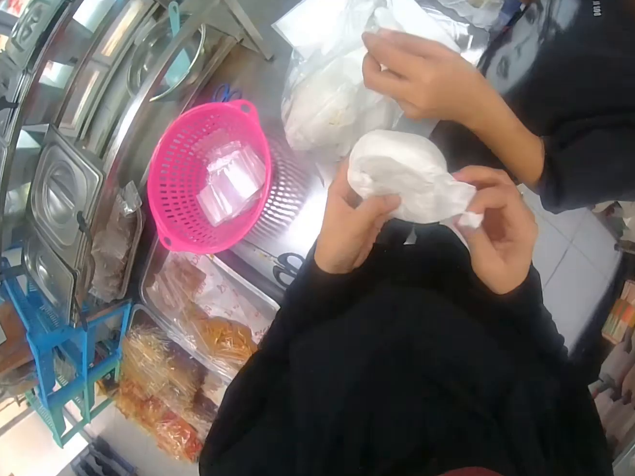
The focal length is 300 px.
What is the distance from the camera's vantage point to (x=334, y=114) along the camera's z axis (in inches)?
14.66

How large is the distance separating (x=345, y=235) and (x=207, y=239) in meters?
0.290

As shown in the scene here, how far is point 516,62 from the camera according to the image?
28.9 centimetres

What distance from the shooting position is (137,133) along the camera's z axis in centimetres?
56.7

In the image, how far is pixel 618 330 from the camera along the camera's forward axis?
0.940m

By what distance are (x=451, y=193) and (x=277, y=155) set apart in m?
0.377

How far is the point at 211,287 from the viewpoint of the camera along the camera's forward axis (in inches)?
21.87

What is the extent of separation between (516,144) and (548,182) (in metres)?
0.073

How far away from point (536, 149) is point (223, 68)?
59.4cm

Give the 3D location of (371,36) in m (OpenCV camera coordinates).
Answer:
(0.038, -0.171, 0.206)

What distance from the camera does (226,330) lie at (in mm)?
539

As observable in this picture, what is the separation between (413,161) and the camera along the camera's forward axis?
0.699ft

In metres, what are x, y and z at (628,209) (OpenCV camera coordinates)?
(1.566, -0.152, 0.877)

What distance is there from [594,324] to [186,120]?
6.494 ft

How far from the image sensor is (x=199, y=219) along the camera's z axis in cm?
51.1

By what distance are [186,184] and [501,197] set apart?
1.638ft

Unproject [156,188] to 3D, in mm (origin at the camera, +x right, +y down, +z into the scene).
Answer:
(-275, -80, 444)

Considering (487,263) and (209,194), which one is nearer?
(487,263)

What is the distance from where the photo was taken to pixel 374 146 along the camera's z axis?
22.9 centimetres
